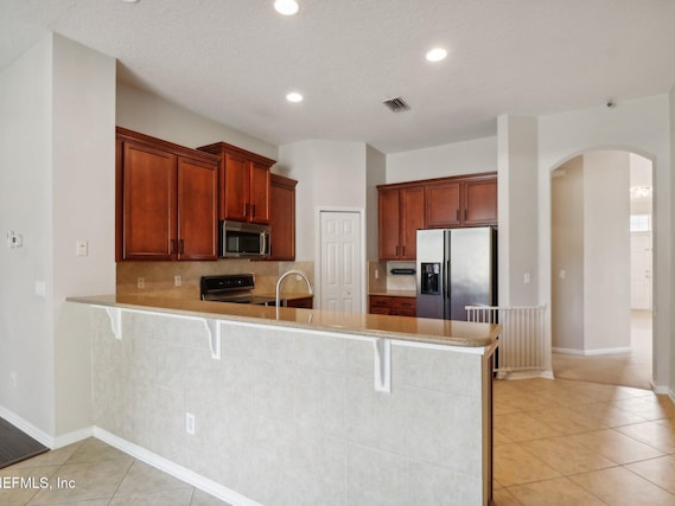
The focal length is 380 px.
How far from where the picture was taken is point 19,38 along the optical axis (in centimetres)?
256

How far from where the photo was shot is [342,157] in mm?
5232

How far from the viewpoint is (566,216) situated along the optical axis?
215 inches

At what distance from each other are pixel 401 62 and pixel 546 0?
40.5 inches

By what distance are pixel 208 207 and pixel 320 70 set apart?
5.66 feet

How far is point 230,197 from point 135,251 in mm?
1236

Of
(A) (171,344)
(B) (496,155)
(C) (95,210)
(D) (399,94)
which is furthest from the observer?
(B) (496,155)

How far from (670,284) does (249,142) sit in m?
4.77

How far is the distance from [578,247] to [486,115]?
245 cm

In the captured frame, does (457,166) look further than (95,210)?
Yes

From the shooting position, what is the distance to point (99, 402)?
267 cm

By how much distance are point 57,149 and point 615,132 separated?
5002 millimetres

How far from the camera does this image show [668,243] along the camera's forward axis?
3658 millimetres

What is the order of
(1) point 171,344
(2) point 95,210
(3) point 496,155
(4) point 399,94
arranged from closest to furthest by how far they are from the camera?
(1) point 171,344
(2) point 95,210
(4) point 399,94
(3) point 496,155

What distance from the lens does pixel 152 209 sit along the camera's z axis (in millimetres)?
3252

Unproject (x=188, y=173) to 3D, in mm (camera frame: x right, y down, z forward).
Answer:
(-1442, -766, 3591)

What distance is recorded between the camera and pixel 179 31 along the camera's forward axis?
8.40ft

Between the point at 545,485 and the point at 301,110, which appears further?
the point at 301,110

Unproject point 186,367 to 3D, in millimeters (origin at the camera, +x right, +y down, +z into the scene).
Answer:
(-872, 664, 2155)

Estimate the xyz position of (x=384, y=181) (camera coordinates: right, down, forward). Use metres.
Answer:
(0.74, -1.11, 5.95)

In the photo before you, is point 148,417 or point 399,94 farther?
point 399,94

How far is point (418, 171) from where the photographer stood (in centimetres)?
572

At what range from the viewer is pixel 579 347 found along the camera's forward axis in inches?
209
